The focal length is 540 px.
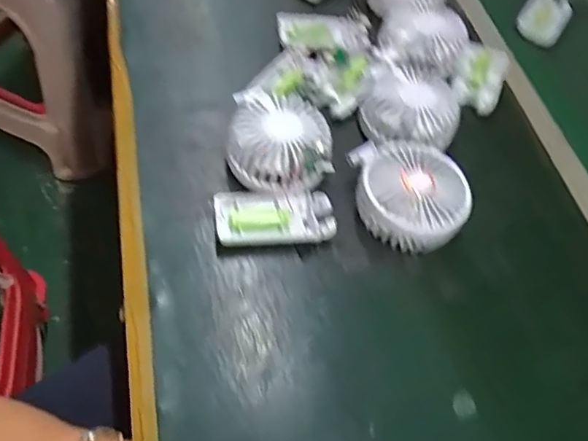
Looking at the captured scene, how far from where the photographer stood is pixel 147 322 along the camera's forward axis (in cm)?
38.6

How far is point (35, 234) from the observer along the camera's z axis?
1.254 meters

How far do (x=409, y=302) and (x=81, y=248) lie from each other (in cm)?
96.5

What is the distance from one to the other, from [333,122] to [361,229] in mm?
119

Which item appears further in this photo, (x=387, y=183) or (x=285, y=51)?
(x=285, y=51)

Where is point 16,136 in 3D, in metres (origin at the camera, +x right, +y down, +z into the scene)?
(-0.632, -0.191, 1.211)

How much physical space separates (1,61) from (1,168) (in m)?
0.261

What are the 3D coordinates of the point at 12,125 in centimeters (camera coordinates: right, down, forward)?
(-63.0, -21.2, 118.8)

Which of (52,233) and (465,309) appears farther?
(52,233)

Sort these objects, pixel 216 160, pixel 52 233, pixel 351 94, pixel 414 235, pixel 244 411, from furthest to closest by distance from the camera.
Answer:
pixel 52 233 > pixel 351 94 > pixel 216 160 > pixel 414 235 > pixel 244 411

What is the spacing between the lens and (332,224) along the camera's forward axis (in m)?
0.439

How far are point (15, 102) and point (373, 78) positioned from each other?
0.921 metres

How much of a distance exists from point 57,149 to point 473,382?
1067mm

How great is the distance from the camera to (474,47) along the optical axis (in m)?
0.575

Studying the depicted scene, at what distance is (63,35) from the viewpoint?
101.1 centimetres

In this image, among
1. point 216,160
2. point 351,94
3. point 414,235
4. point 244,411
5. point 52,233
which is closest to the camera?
point 244,411

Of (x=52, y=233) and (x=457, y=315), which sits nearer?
(x=457, y=315)

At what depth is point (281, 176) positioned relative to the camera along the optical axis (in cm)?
44.6

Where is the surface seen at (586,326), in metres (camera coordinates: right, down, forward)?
(0.219, 0.080, 0.414)

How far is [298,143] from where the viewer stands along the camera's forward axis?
44.4 cm

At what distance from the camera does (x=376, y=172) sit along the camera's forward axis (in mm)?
446

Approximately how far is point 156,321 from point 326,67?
0.306 m

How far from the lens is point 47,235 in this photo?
4.071 ft
